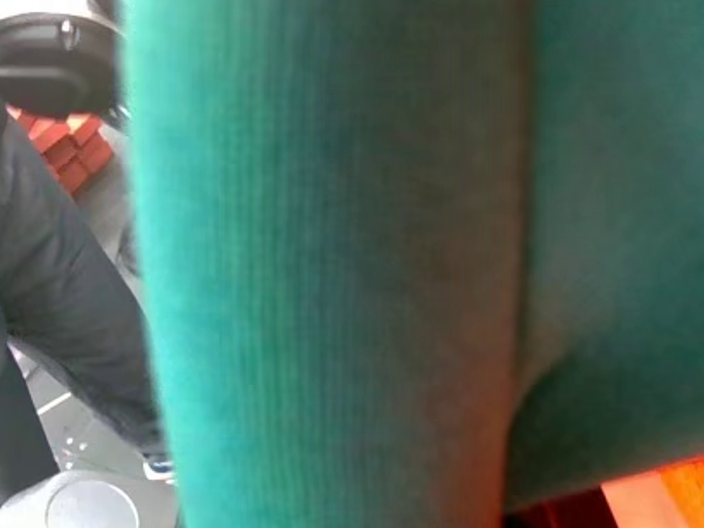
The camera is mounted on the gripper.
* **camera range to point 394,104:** 50 millimeters
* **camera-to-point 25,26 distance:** 289 millimeters
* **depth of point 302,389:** 53 millimeters
